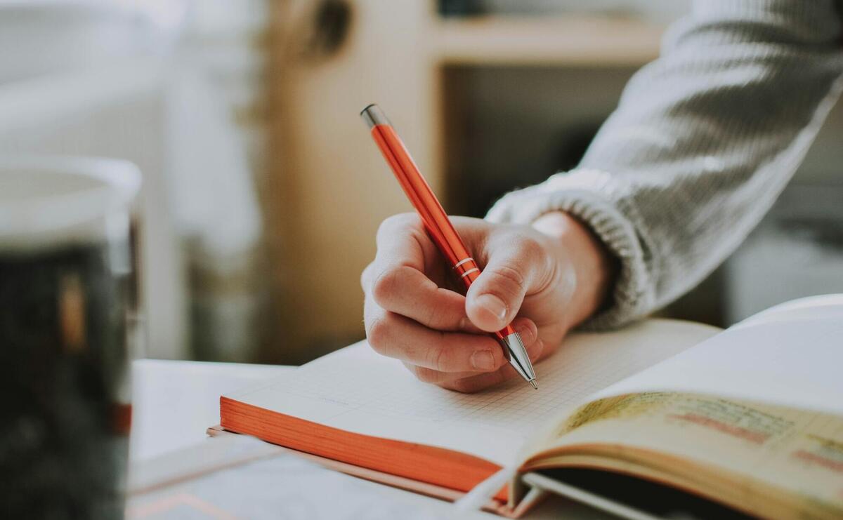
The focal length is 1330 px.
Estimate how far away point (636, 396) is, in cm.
45.5
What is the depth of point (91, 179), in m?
0.348
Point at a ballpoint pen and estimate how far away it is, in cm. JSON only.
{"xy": [438, 225], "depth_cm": 53.0}
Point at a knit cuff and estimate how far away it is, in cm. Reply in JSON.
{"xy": [602, 222], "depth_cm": 60.3}
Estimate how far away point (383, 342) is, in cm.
50.7
